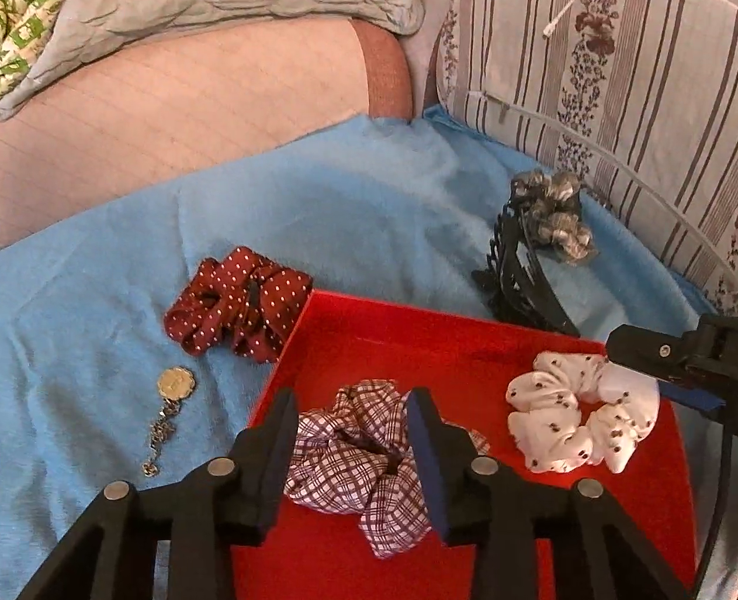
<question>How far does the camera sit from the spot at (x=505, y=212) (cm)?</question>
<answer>Looks like 25.4 cm.</answer>
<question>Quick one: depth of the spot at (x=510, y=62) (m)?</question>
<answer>About 0.381 m from the camera.</answer>
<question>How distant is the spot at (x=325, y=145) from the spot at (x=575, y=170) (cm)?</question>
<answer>It's about 32.9 cm.</answer>
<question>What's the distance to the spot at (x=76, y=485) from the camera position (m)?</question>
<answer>I'd estimate 0.133 m.</answer>
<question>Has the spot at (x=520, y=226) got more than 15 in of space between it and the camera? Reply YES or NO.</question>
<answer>NO.</answer>
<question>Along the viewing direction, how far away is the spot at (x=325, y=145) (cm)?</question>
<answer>Around 43.7 cm.</answer>
